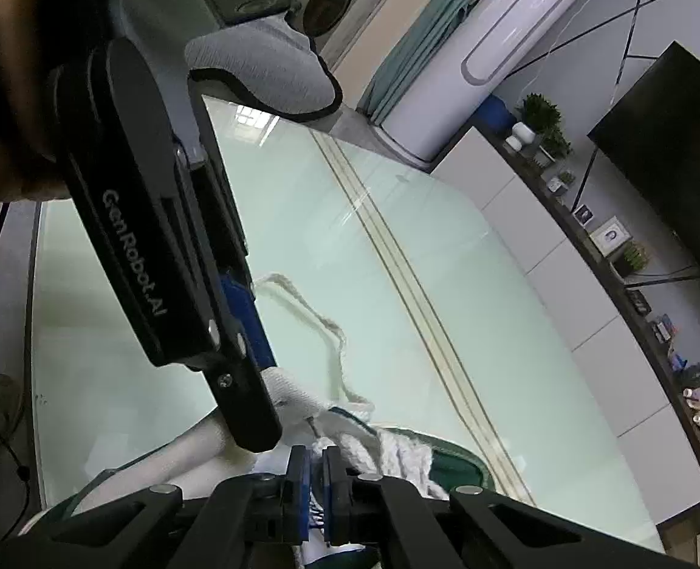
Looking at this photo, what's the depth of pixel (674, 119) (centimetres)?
about 158.9 cm

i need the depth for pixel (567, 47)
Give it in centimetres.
about 203.7 cm

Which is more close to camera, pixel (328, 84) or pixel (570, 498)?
pixel (570, 498)

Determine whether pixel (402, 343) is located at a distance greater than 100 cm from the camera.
no

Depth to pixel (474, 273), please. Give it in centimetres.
about 59.4 cm

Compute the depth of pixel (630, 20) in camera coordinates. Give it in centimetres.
about 177.4 cm

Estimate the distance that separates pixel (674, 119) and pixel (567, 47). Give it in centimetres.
about 74.6 cm

